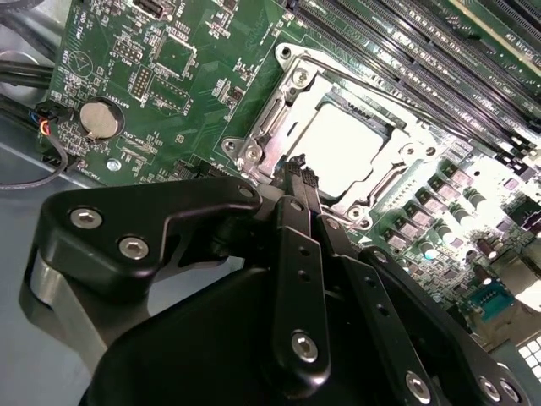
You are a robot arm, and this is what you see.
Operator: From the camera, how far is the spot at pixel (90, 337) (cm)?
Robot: About 6.6 cm from the camera.
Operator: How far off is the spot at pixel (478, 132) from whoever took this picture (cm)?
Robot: The depth is 17.3 cm.
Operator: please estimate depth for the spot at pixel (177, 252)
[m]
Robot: About 0.098 m from the camera.
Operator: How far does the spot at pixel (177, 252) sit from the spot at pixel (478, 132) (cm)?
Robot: Approximately 16.3 cm.
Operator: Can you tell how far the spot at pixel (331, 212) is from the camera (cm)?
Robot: Maybe 19.9 cm.
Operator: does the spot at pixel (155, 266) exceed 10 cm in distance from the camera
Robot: No
